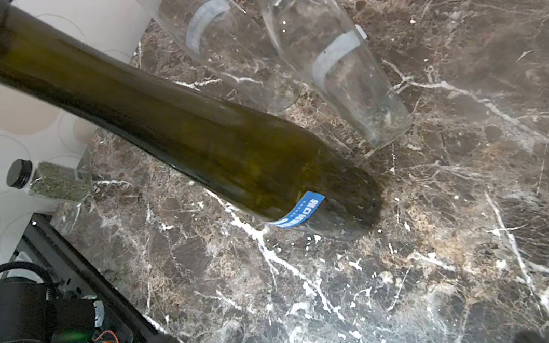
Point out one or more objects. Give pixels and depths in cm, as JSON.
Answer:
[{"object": "small blue label", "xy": [299, 209], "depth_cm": 25.6}]

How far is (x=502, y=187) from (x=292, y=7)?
9.51 inches

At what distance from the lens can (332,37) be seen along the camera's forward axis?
0.772ft

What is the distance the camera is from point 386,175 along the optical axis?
0.368 meters

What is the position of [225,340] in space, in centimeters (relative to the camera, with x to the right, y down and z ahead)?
(-5.2, 18.4, 44.2)

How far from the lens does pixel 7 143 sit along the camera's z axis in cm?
73.1

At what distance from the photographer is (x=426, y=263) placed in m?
0.320

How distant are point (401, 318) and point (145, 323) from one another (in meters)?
0.362

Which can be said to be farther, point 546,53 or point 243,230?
point 243,230

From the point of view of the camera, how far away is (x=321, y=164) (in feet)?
0.853

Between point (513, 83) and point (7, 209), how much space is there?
2.841 ft

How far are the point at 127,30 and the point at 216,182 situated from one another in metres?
0.696

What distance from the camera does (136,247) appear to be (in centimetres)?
58.8

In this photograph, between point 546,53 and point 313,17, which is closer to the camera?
point 313,17

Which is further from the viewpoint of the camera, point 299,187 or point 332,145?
point 332,145

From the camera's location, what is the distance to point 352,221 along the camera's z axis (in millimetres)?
326

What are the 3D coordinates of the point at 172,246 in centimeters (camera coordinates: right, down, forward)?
(-13.6, 9.7, 54.0)

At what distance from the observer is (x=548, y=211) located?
266mm
